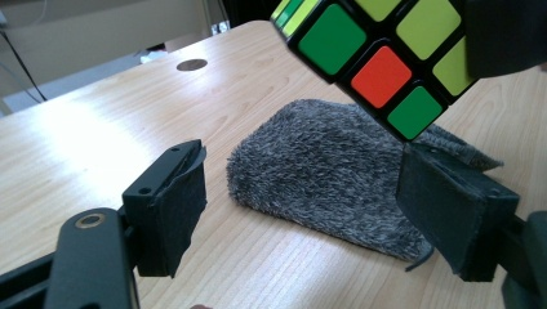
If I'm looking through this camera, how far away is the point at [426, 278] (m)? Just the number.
0.162
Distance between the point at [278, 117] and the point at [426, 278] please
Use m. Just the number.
0.149
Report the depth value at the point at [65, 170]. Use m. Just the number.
0.262
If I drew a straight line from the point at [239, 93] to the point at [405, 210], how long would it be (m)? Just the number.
0.292
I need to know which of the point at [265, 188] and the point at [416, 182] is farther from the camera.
point at [265, 188]
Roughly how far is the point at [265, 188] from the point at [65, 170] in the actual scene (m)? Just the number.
0.201
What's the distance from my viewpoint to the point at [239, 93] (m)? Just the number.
0.358
